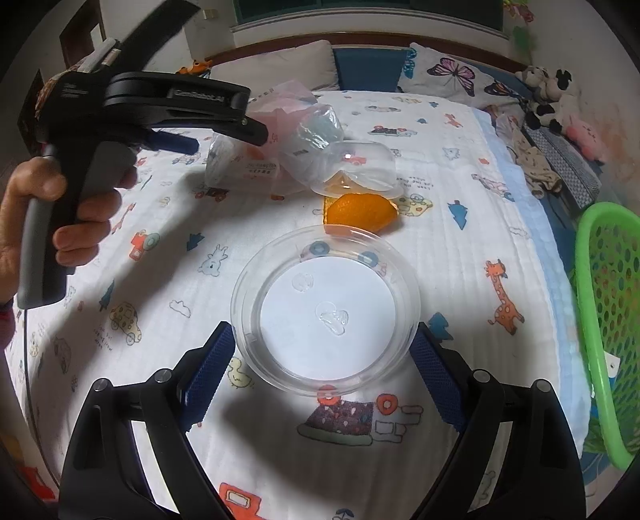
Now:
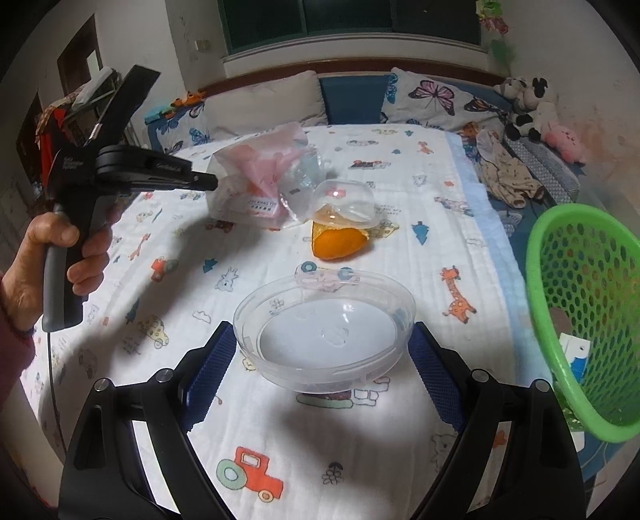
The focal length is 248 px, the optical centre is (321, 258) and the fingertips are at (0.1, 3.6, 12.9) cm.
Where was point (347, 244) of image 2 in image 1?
[369, 216]
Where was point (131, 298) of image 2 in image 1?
[107, 279]
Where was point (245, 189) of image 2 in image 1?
[244, 153]
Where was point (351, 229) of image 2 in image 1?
[376, 195]
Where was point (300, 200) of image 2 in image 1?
[308, 163]
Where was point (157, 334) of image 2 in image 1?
[129, 326]
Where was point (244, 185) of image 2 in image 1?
[244, 148]
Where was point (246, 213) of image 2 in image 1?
[242, 178]
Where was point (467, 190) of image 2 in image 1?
[504, 171]
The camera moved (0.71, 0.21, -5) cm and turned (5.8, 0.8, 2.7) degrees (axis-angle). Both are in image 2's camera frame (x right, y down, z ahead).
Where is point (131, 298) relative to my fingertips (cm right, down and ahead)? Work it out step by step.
Same point in image 1: (107, 279)
Lens distortion: too large to triangulate
Estimated depth: about 21.0 cm
Right of the camera: about -20.9 cm
Down from the camera: about 4.4 cm
Offset = (right, down, depth) - fingertips = (-20.9, 4.4, 21.0) - (0.1, 3.6, 12.9) = (-21.0, 0.8, 8.1) cm
Would the fingertips close on that exact spot? no
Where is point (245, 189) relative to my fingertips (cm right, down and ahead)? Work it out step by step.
Same point in image 1: (244, 153)
Lens distortion: too large to triangulate
Estimated depth: about 25.1 cm
Right of the camera: about -8.3 cm
Down from the camera: about -7.4 cm
Offset = (right, down, depth) - fingertips = (-8.3, -7.4, 25.1) - (0.1, 3.6, 12.9) = (-8.4, -11.0, 12.2) cm
Would the fingertips close on that exact spot? no
